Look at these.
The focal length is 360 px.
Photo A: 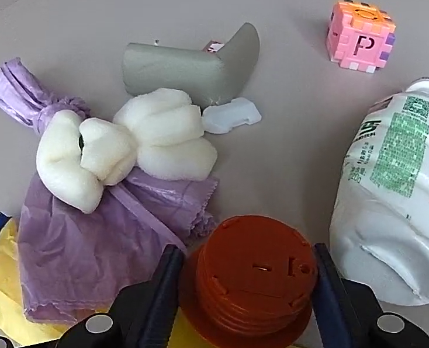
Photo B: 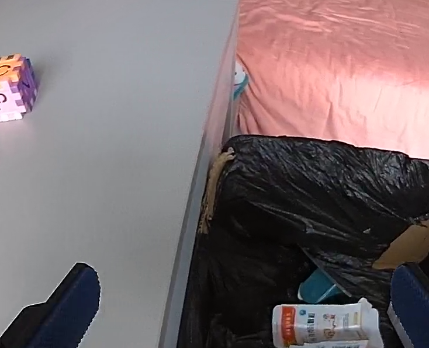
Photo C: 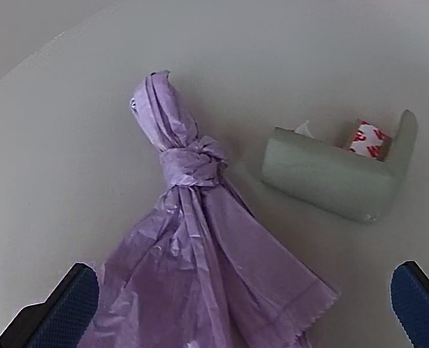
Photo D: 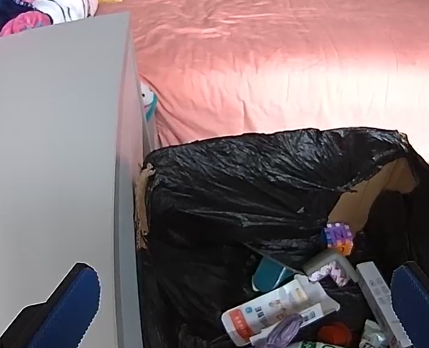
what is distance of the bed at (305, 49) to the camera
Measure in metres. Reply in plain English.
The bed at (305, 49) has a depth from the camera of 0.933 m.
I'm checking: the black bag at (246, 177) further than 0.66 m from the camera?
No.
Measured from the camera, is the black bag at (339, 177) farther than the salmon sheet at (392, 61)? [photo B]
No.
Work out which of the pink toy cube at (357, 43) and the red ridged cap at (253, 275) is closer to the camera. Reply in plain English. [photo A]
Measured from the camera, the closer of the pink toy cube at (357, 43) and the red ridged cap at (253, 275) is the red ridged cap.
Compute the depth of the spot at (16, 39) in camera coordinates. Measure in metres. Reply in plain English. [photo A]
The spot at (16, 39) has a depth from the camera of 0.247 m.
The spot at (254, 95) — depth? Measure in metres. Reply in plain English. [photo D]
The range from the camera to the spot at (254, 95) is 0.909 m.
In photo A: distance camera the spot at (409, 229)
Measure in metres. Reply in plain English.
The camera sees the spot at (409, 229) at a depth of 0.106 m.
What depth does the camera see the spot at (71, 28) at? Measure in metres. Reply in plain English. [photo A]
In camera coordinates, the spot at (71, 28) has a depth of 0.256 m.
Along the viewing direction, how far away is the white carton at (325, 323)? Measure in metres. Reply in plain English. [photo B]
The white carton at (325, 323) lies at roughly 0.420 m from the camera.
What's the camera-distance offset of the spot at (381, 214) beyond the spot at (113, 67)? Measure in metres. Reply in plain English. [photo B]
The range offset of the spot at (381, 214) beyond the spot at (113, 67) is 0.085 m.
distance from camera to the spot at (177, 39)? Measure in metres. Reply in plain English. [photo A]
The depth at the spot at (177, 39) is 0.246 m.
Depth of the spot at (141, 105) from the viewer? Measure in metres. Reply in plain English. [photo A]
From where the picture was taken, the spot at (141, 105) is about 0.146 m away.
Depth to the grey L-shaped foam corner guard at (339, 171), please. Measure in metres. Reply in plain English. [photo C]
The depth of the grey L-shaped foam corner guard at (339, 171) is 0.134 m.
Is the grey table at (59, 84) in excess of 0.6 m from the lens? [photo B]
No.
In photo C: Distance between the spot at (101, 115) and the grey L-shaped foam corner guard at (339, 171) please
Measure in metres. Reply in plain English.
A straight line from the spot at (101, 115) to the grey L-shaped foam corner guard at (339, 171) would be 0.134 m long.
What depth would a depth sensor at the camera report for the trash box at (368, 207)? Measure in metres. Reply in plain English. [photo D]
From the lens, the trash box at (368, 207) is about 0.476 m away.
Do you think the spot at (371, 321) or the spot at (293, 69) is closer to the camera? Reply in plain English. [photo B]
The nearer to the camera, of the spot at (371, 321) and the spot at (293, 69), is the spot at (371, 321).
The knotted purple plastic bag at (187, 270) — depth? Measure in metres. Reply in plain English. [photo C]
The knotted purple plastic bag at (187, 270) has a depth from the camera of 0.130 m.
